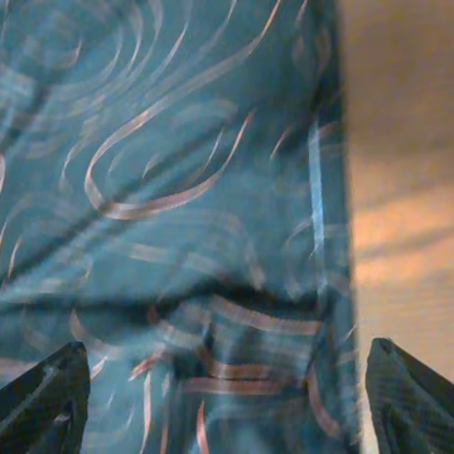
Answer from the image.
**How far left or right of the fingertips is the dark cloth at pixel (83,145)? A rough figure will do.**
My estimate is 78mm to the left.

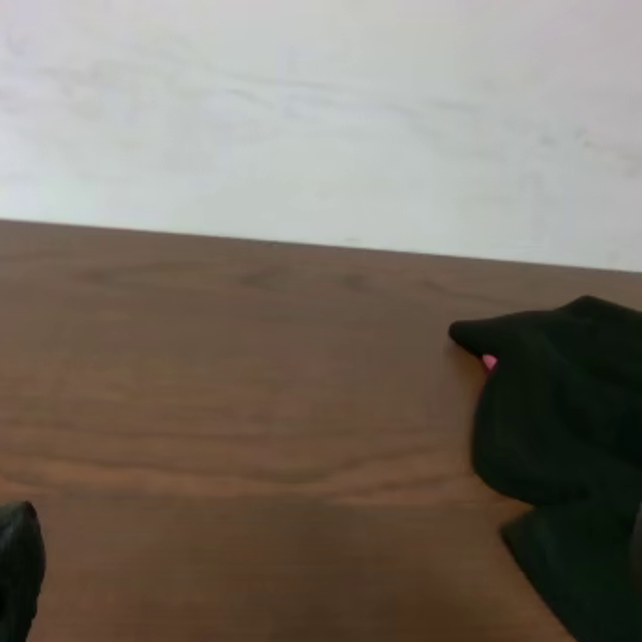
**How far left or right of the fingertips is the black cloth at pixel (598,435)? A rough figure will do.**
My estimate is 162mm to the right.

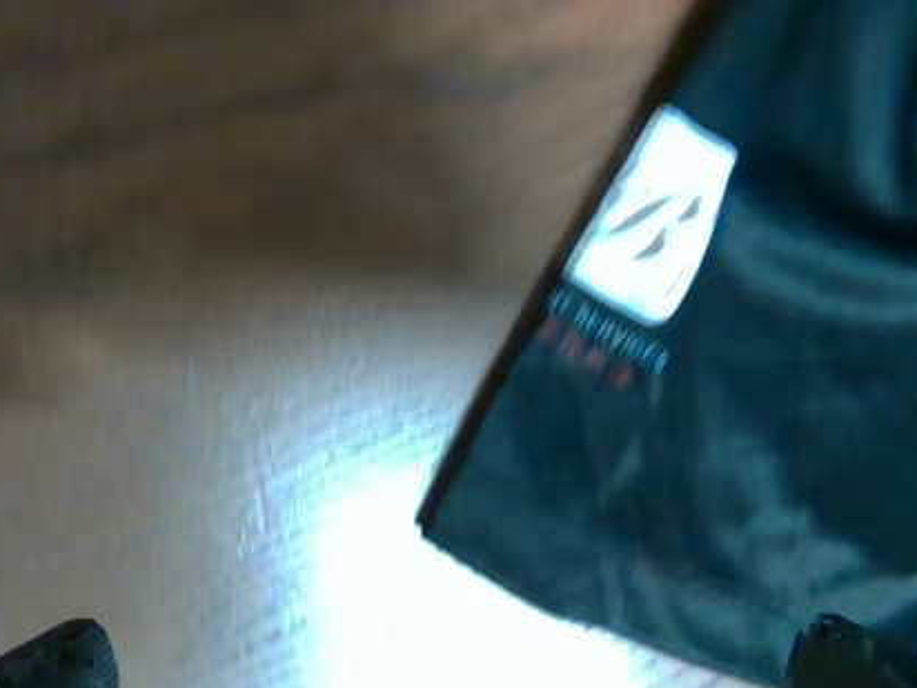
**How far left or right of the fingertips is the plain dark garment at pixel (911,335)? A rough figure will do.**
My estimate is 115mm to the right.

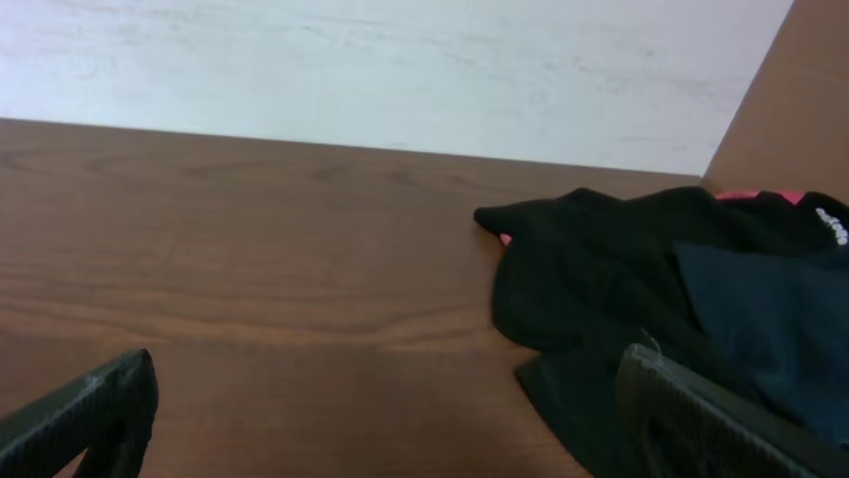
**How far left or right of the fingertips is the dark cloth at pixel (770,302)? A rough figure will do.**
My estimate is 276mm to the right.

